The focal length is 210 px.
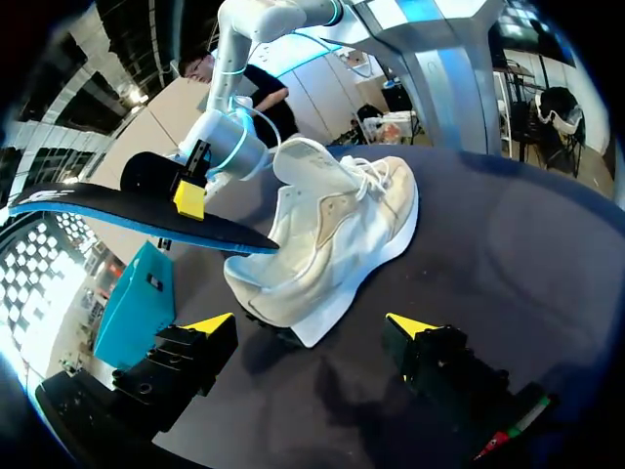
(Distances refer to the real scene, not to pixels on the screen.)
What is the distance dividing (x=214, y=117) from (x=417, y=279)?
42.6 cm

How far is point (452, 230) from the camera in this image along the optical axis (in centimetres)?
21.3

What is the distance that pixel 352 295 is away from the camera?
21.9 centimetres

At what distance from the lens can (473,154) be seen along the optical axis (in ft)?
0.876

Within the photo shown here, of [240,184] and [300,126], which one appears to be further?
[300,126]

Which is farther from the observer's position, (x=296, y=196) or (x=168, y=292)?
(x=168, y=292)

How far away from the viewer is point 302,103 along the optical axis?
213.0 centimetres

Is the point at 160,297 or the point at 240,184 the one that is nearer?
the point at 160,297

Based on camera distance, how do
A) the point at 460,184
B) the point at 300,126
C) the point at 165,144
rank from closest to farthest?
the point at 460,184, the point at 165,144, the point at 300,126

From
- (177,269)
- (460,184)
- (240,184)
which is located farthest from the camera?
(240,184)

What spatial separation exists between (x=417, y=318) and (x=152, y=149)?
244.9cm

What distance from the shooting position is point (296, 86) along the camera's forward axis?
1.995m

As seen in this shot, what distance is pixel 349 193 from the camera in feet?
0.615

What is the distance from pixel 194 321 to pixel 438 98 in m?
0.860

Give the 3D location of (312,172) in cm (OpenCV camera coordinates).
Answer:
(0.2, -7.0, 20.9)

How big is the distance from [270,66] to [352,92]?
4.779ft

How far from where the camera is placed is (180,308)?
41.4 centimetres

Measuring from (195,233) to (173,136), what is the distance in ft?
7.507

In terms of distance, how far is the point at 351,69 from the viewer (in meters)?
2.162

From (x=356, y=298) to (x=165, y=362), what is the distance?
208 millimetres

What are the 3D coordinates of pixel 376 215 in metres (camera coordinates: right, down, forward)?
(0.072, -0.026, 0.218)

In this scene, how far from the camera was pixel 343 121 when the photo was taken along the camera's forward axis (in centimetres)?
250.3

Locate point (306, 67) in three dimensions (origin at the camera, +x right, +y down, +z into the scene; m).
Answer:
(-0.058, -2.132, 1.917)
